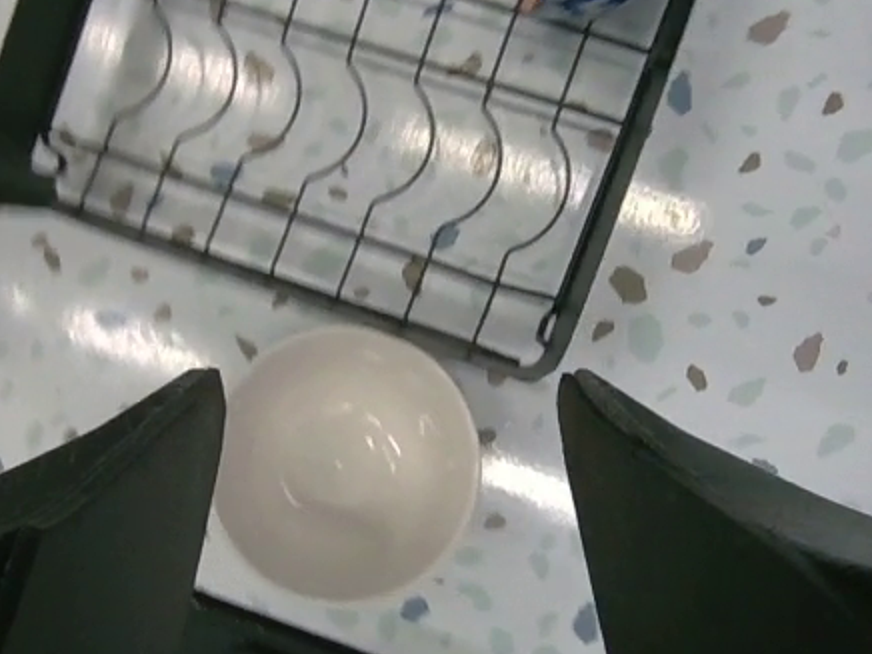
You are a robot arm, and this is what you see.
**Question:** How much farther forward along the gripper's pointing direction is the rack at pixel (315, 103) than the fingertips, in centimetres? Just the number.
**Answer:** 25.7

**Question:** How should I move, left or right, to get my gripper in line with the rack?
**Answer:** left

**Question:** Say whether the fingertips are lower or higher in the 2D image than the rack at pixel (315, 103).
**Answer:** lower

